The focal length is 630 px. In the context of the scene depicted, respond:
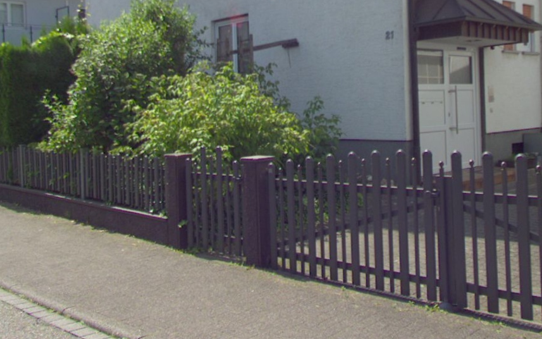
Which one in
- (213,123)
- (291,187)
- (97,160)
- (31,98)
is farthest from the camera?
(31,98)

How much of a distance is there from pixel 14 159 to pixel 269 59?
185 inches

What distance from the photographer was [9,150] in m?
10.6

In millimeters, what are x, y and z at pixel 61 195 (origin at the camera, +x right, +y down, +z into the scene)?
(-3013, 362, 9173)

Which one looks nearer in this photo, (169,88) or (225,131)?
(225,131)

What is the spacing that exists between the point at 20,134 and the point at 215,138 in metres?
4.94

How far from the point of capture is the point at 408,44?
943 centimetres

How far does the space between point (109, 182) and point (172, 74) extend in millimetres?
2018

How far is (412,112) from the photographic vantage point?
31.3 ft

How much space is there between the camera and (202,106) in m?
7.30

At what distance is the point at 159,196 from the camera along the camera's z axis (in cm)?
754

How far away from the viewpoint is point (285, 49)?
36.7 feet

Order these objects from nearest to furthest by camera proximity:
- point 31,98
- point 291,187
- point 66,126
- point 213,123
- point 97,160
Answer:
point 291,187
point 213,123
point 97,160
point 66,126
point 31,98

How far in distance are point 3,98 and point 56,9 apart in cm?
2008

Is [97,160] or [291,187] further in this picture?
[97,160]

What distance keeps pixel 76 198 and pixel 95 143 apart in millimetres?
775

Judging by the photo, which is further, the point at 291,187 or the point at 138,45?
the point at 138,45

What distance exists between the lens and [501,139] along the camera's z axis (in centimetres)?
1146

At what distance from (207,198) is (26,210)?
13.4 feet

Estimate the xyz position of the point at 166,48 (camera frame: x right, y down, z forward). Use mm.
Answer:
(-1555, -1753, 9267)

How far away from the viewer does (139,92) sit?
8.67 meters

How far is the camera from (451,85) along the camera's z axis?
10531mm

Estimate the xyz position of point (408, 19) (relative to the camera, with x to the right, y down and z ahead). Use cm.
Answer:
(209, -222, 943)
